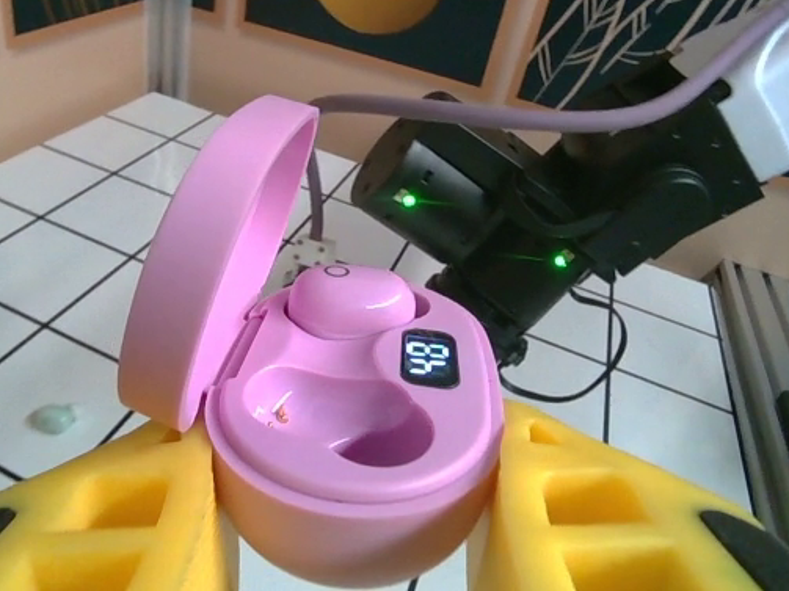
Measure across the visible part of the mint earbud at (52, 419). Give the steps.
True size ≈ 3.3 cm
Opposite edges: (25, 419), (76, 419)
Size in the image = 76 - 25 = 51 px
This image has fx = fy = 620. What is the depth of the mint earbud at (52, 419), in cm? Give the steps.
Distance = focal length · true size / size in the image = 620 · 3.3 / 51 = 40.1 cm
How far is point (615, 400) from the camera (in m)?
0.483
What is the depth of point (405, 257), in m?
0.597
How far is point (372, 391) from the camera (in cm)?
8.5
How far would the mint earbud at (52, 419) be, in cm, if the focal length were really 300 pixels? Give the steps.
Distance = focal length · true size / size in the image = 300 · 3.3 / 51 = 19.4 cm
